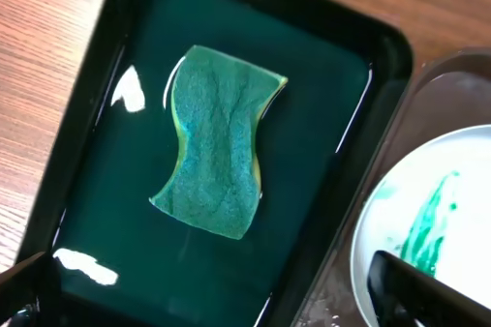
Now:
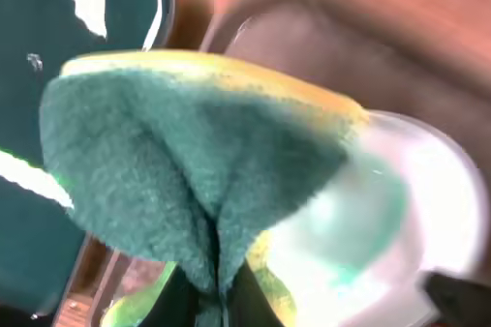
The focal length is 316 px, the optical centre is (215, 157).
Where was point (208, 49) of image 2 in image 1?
[408, 96]
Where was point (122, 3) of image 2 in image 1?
[335, 66]
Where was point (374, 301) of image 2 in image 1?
out of view
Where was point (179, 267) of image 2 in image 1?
on the gripper
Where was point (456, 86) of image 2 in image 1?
out of view
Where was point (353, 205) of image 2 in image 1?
out of view
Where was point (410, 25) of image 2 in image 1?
out of view
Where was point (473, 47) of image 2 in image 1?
out of view
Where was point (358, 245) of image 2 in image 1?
out of view
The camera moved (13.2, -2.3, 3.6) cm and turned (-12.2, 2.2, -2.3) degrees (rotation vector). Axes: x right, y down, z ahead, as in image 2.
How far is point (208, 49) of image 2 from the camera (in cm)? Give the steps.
Match in image 1: (408, 96)
Lens distortion: small
With the camera's turn undone = (408, 96) rotated by (12.2, -2.2, 2.3) degrees = (407, 33)
Parallax in x = 407 - 208 = 199 px
Pixels from centre = 407 - 215 = 192 px
Depth = (focal length * move right - pixels from centre * move ahead) / parallax = (316 * 13.2 - 192 * 3.6) / 199 = (4171.2 - 691.2) / 199 = 3480 / 199 = 17.5 cm
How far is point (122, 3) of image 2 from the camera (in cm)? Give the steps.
Match in image 1: (335, 66)
Lens distortion: small
With the camera's turn undone = (335, 66) rotated by (12.2, -2.2, 2.3) degrees = (336, -6)
Parallax in x = 336 - 122 = 214 px
Pixels from centre = 336 - 215 = 121 px
Depth = (focal length * move right - pixels from centre * move ahead) / parallax = (316 * 13.2 - 121 * 3.6) / 214 = (4171.2 - 435.6) / 214 = 3735.6 / 214 = 17.5 cm
